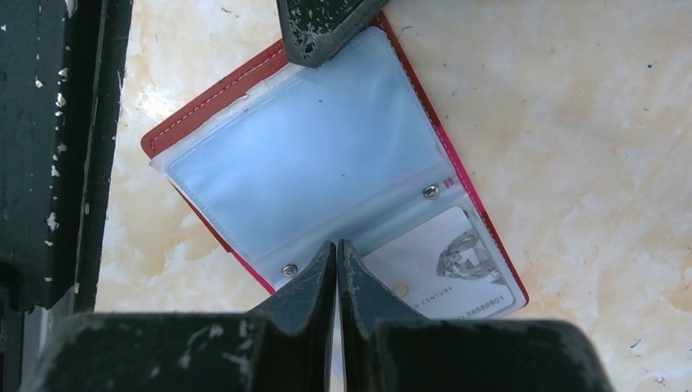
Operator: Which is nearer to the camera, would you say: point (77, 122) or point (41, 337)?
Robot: point (77, 122)
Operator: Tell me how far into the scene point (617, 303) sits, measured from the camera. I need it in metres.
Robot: 0.176
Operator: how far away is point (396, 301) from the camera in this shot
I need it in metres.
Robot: 0.084
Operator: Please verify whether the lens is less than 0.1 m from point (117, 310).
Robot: nope
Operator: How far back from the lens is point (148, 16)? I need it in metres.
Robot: 0.123
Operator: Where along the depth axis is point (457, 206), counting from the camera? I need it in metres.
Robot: 0.146
